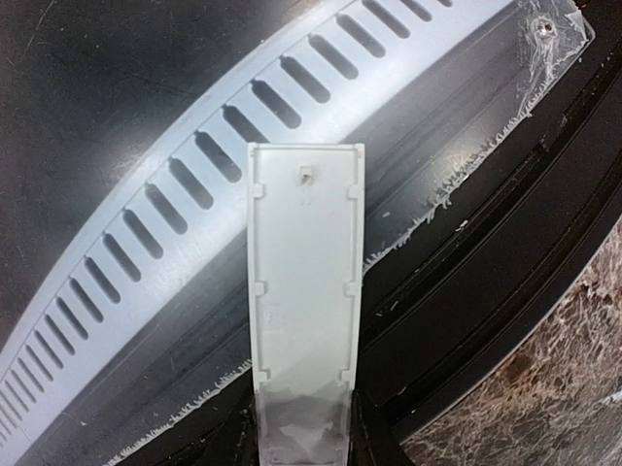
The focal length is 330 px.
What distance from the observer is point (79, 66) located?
86 mm

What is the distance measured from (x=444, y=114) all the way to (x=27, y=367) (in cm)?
17.7

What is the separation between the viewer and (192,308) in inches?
3.57

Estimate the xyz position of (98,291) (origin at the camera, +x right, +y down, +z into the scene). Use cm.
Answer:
(-6.5, 1.8, 9.1)

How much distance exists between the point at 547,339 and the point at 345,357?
76mm

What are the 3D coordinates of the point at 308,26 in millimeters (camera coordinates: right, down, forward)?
(2, -59, 83)

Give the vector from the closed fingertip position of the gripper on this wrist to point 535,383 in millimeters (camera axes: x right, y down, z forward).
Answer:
(86, 4, 0)

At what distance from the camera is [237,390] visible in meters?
0.093

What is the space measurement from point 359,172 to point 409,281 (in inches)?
1.36

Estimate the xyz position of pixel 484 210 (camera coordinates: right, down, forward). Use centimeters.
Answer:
(5.4, -0.7, 8.8)

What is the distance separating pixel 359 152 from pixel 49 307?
115 millimetres

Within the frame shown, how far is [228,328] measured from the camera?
0.298 ft

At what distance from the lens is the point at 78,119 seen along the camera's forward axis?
0.286 feet

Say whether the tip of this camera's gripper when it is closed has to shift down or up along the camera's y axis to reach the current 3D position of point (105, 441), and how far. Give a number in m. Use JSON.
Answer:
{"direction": "down", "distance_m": 0.029}

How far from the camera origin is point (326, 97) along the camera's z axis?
3.33 inches

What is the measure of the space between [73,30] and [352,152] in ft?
0.356

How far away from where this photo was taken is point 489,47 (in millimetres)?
81

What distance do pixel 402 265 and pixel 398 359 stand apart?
30 millimetres

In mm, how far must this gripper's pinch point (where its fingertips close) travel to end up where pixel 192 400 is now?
35

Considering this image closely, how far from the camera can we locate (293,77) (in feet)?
0.276

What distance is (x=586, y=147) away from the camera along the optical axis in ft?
0.277

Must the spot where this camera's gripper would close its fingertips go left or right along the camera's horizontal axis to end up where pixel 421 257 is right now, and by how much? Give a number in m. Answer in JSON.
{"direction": "right", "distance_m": 0.033}
